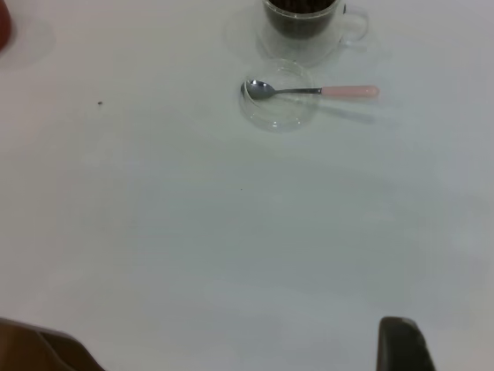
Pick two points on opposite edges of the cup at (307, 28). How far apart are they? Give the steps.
Real size ≈ 13.2 cm
Endpoints: (256, 28), (367, 28)
Size in pixels = 367 − 256 = 111 px
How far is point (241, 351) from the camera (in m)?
0.460
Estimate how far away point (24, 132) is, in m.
0.560
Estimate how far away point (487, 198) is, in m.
0.536
